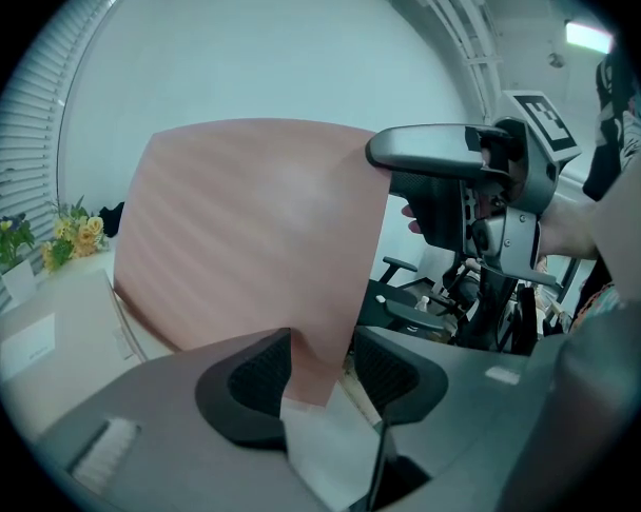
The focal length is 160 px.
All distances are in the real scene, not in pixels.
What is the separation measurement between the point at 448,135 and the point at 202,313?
0.773 feet

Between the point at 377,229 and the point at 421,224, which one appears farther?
the point at 421,224

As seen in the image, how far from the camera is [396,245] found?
141.7 centimetres

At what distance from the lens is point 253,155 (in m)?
0.117

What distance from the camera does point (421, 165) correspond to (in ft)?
0.272

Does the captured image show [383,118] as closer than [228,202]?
No

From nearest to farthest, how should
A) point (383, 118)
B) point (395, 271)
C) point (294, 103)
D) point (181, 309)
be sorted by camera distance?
point (181, 309) → point (294, 103) → point (383, 118) → point (395, 271)

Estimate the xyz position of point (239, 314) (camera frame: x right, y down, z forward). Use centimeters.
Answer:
(-6.8, 4.9, 12.2)

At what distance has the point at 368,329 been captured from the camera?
104 millimetres

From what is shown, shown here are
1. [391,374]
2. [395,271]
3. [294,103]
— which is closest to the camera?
[391,374]

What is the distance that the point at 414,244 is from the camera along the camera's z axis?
1622 millimetres

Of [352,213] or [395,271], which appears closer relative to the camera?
[352,213]

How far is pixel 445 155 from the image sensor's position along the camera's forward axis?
7.0cm

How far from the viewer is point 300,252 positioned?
116mm

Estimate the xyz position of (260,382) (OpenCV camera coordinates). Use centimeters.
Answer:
(-3.2, 6.9, 7.1)

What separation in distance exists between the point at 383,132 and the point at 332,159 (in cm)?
4.1

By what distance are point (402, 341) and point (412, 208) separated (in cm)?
13.0

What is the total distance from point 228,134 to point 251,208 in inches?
3.39

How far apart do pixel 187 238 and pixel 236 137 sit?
108 mm

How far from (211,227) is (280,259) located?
7.3cm

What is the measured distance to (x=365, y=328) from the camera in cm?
10.5

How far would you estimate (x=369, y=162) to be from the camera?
10.1 cm

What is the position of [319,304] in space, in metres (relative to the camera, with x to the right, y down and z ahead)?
(0.000, 0.037, 0.116)
